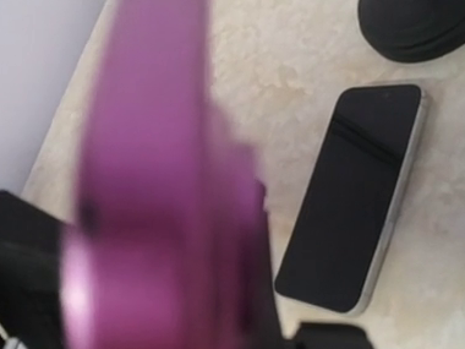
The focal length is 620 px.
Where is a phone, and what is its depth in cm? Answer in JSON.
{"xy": [343, 228], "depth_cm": 36.7}
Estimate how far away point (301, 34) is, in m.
0.488
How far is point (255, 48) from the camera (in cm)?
53.1
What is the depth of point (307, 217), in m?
0.394
